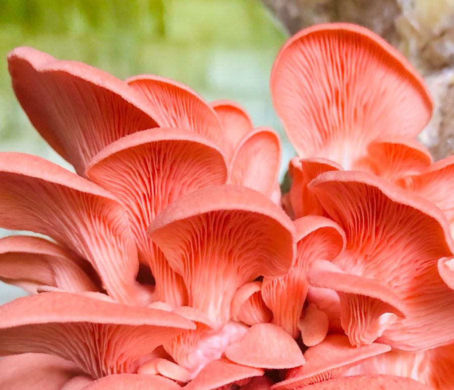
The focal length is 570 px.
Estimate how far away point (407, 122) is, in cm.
23.8
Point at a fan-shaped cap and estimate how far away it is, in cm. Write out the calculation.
Pixel: (156, 187)
Endpoints: (156, 297), (159, 128)
Span in pixels = √((159 − 156)² + (297 − 128)²) = 169 px
Real span ≈ 5.7 cm
Depth = focal length × real span ÷ span in pixels = 570 × 5.7 ÷ 169 = 19.2 cm
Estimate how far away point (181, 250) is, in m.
0.191
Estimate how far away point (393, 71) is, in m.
0.221
